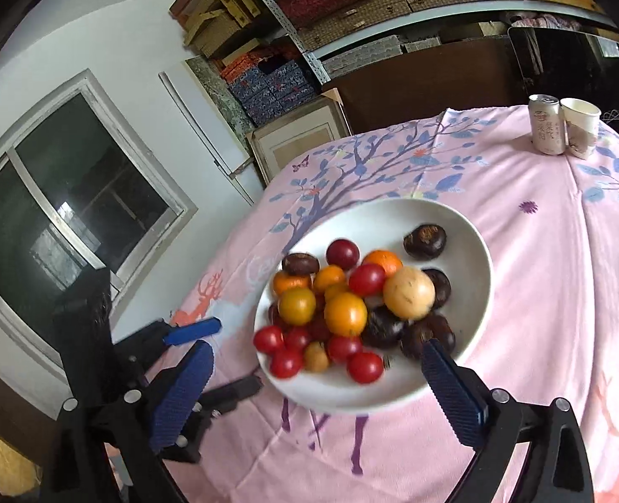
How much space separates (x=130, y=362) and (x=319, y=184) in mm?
483

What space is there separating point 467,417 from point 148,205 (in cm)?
154.0

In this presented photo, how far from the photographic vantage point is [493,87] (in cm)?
69.6

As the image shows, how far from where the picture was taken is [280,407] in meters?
0.229

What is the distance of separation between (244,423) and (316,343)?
5.08 inches

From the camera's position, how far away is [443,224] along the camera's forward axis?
252mm

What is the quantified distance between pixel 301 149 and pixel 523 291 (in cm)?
134.4

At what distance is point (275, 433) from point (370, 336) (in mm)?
138

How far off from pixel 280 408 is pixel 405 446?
0.437 ft

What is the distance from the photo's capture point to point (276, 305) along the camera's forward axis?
0.901ft

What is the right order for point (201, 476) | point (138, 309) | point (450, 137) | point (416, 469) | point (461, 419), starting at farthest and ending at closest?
point (138, 309) > point (450, 137) > point (201, 476) > point (416, 469) > point (461, 419)

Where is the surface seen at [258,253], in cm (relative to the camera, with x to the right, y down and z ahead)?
(-9.1, 0.4, 45.9)

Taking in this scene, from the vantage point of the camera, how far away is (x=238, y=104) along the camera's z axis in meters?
1.476

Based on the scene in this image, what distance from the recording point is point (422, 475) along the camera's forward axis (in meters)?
0.121

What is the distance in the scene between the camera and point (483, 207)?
269 millimetres

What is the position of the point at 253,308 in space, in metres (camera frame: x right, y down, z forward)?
(-0.081, 0.081, 0.361)

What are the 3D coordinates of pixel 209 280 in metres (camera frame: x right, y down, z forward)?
(-0.199, 0.055, 0.483)

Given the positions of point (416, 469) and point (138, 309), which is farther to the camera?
point (138, 309)

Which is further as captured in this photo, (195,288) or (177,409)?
(195,288)

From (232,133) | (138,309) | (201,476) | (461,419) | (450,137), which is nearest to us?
(461,419)

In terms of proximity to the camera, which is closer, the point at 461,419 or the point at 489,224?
the point at 461,419

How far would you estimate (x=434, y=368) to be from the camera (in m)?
0.091

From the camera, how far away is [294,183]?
0.623m
